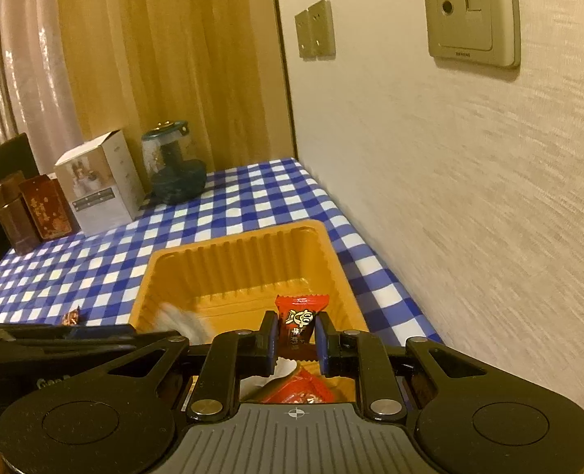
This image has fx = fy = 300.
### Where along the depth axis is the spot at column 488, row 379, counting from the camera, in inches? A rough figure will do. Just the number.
2

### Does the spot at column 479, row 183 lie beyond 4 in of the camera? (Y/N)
Y

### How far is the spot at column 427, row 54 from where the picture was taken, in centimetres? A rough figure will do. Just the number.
19

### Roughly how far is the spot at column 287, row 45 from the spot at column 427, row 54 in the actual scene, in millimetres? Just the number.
488

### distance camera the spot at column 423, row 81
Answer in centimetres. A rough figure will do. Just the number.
21

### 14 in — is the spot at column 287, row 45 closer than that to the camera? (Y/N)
N

